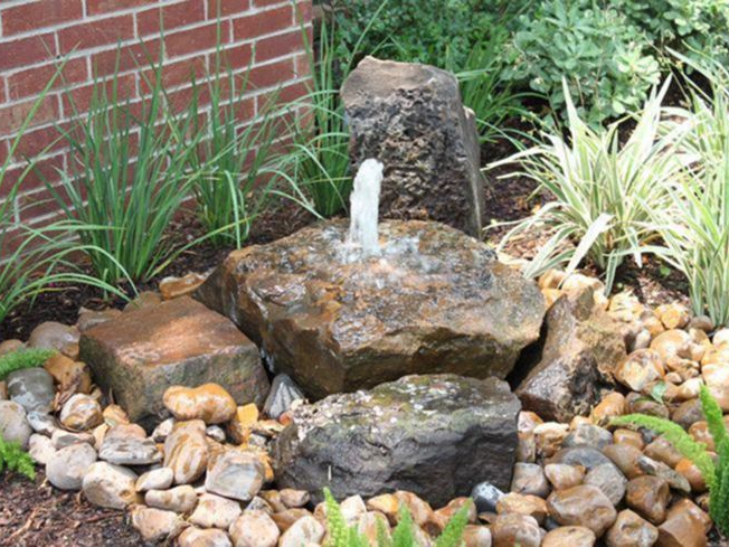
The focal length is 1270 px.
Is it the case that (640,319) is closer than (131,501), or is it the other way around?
(131,501)

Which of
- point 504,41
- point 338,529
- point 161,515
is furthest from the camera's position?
point 504,41

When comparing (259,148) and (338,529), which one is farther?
(259,148)

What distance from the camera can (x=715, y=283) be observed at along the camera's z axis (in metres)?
4.39

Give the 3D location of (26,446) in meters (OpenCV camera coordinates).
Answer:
(-0.98, 0.50, 3.68)

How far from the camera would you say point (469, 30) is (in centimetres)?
595

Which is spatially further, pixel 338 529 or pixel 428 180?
pixel 428 180

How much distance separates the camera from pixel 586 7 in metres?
6.08

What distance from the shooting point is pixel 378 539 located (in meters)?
2.73

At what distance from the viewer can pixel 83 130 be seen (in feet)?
14.9

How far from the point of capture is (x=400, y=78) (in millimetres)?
4659

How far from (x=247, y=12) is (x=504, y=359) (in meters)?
1.98

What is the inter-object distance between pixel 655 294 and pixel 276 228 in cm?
148

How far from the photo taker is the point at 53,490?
11.6 feet

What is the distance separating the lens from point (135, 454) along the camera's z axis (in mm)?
3506

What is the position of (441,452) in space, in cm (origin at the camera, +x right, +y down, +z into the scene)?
(20, 47, 337)

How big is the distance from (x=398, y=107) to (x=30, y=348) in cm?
157

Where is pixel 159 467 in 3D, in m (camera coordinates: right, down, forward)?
(-0.57, 0.54, 3.55)

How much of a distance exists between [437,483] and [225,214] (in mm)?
1712

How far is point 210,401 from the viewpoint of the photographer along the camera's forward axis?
3.67 m

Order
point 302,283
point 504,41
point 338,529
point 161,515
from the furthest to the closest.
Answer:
point 504,41 > point 302,283 > point 161,515 > point 338,529

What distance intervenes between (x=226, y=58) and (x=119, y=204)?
100cm

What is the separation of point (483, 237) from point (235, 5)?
4.40ft
